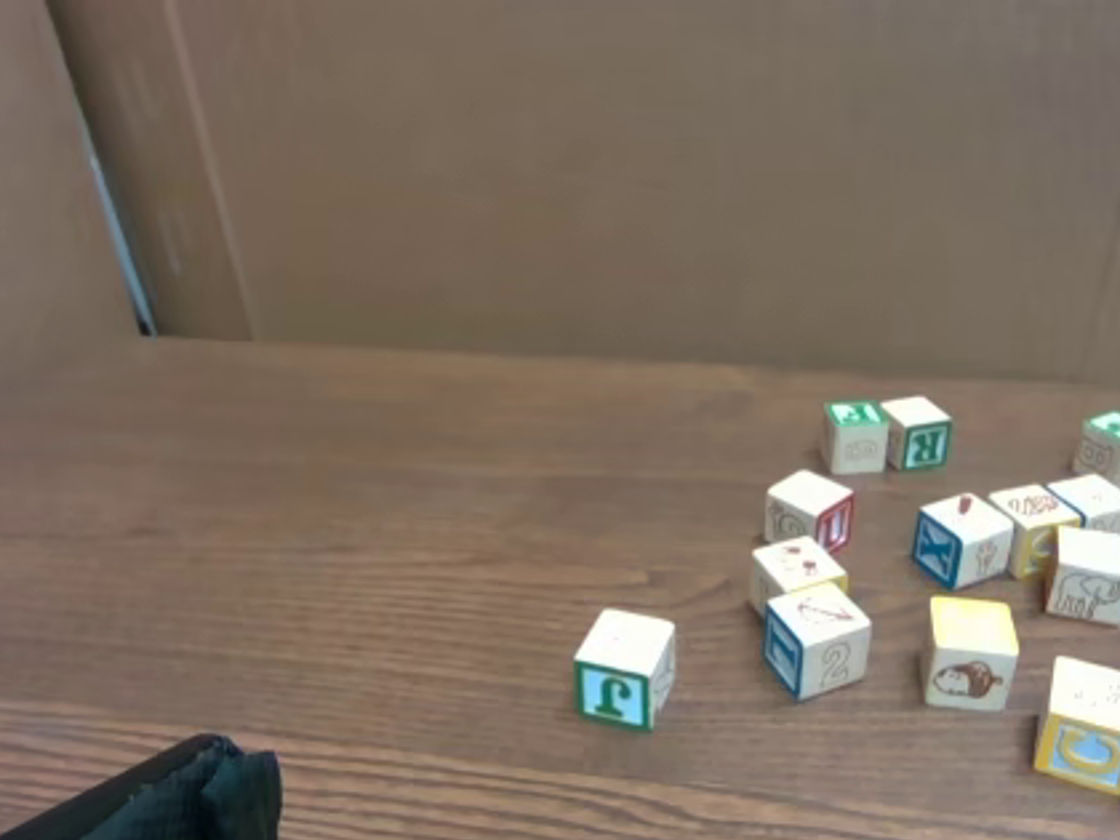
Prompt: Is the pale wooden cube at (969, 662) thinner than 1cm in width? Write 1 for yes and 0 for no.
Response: 0

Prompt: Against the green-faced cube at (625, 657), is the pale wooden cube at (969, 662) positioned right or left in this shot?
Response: Right

